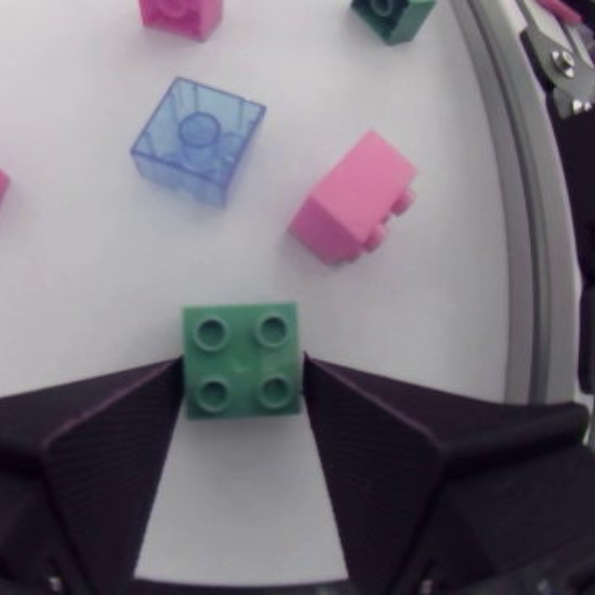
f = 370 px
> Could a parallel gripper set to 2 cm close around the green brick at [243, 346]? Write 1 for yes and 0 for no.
0
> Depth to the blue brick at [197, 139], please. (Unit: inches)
4.2 in
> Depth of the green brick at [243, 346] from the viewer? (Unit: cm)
10.1 cm
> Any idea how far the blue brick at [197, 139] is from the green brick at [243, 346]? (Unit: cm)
6.1 cm
